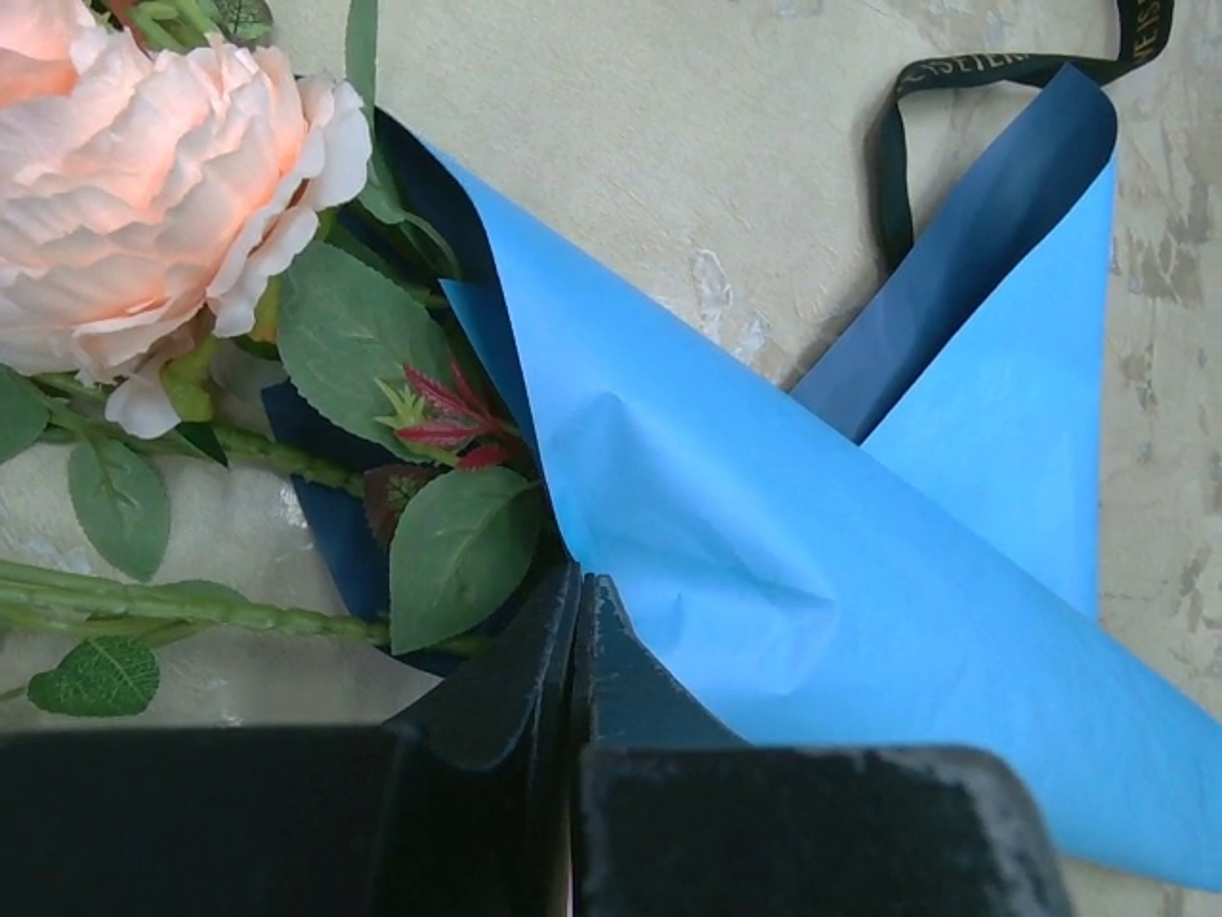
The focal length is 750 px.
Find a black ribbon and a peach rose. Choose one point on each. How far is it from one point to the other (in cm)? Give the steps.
Black ribbon: pixel (1142, 42), depth ≈ 33.8 cm
Peach rose: pixel (167, 182), depth ≈ 10.8 cm
Offset in the image plane ≈ 34.1 cm
Depth offset = 33.8 - 10.8 = 23.0 cm
Distance = sqrt(offset in the image plane^2 + depth offset^2) = sqrt(34.1^2 + 23.0^2) = 41.1 cm
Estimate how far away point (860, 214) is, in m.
0.27
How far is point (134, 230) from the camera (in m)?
0.11
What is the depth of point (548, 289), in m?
0.14
